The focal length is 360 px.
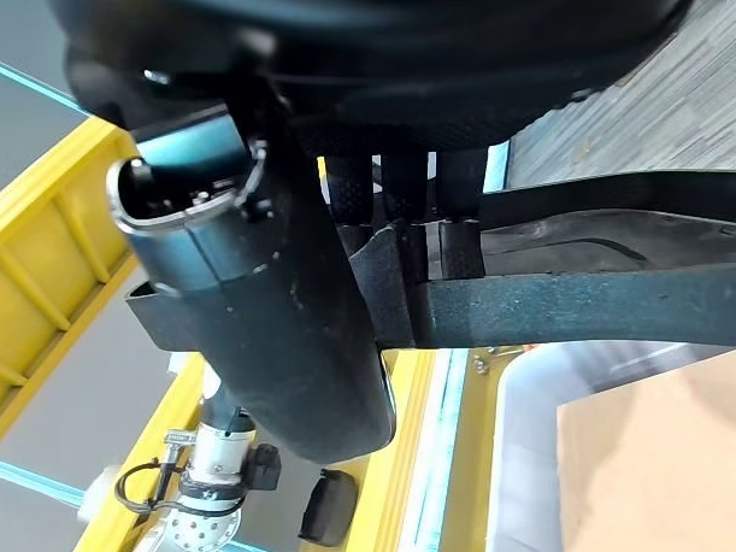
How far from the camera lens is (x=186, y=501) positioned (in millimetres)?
375

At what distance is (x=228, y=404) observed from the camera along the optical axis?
1.142ft

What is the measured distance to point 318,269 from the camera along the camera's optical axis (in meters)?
0.063

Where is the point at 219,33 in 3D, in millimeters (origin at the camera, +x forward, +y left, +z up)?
(45, 18, 30)

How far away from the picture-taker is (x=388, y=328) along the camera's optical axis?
88mm

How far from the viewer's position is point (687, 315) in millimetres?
79

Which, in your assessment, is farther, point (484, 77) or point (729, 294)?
point (729, 294)

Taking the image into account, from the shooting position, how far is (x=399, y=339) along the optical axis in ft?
0.288

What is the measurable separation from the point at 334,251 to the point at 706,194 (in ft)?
0.586

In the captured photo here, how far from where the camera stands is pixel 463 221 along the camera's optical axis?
0.113 m

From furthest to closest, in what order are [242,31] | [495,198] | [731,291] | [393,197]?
[495,198] > [393,197] > [731,291] > [242,31]

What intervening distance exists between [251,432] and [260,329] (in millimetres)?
362

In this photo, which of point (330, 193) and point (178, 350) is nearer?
point (178, 350)

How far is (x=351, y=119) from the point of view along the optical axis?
0.064m

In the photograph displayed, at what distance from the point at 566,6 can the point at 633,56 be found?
0.047 ft

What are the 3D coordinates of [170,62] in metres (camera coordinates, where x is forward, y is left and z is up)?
(0.048, 0.026, 0.028)

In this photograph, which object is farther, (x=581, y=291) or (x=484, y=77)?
(x=581, y=291)

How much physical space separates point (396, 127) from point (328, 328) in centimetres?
4.1

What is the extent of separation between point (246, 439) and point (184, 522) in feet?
0.359

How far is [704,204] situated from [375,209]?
146 mm

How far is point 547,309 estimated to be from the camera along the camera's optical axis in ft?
0.270

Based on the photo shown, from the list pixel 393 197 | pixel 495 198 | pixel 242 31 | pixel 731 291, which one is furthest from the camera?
pixel 495 198

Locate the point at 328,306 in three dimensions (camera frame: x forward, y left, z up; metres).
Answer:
(0.065, 0.007, -0.006)
